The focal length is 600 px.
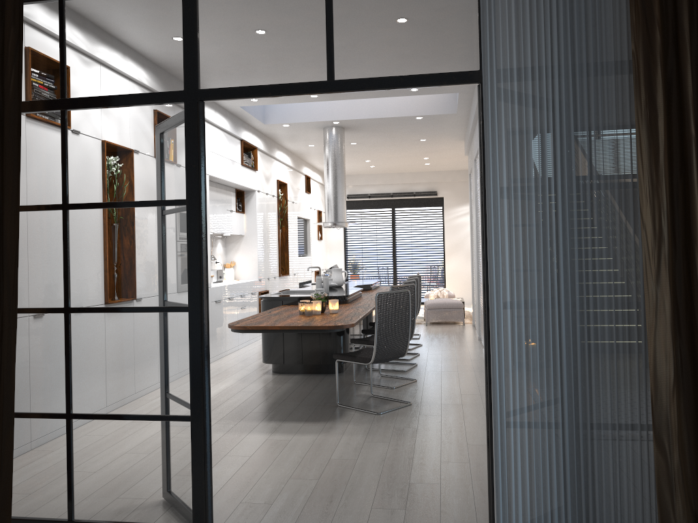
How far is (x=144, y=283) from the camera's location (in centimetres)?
293

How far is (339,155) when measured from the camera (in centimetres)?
951

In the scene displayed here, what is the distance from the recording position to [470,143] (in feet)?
32.0

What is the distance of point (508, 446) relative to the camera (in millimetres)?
2422

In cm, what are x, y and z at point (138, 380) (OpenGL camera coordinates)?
(-102, -65, -293)

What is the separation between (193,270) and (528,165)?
5.24 ft

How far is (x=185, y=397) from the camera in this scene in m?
2.90

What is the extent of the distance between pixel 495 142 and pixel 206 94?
4.54ft

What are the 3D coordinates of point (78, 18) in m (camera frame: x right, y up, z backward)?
(-1.34, 1.13, -3.00)

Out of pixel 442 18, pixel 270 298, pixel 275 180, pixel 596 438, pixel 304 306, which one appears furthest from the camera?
pixel 275 180

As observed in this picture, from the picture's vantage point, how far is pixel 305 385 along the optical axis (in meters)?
6.22

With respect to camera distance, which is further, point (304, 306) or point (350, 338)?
point (350, 338)

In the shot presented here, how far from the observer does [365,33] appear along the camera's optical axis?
2.78 meters

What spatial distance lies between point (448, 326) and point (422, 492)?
7489 millimetres

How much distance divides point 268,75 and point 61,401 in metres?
1.90

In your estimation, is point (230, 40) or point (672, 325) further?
point (230, 40)

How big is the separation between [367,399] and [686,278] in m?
3.72

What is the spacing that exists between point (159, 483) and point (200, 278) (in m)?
1.01

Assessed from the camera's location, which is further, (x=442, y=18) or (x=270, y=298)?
(x=270, y=298)

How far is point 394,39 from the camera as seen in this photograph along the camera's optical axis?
9.04ft

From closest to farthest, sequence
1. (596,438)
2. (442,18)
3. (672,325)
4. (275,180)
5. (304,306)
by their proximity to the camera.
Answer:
(672,325), (596,438), (442,18), (304,306), (275,180)

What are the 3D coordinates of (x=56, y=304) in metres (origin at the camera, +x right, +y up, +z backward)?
(-1.45, -0.29, -3.00)

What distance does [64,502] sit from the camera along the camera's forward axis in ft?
9.80
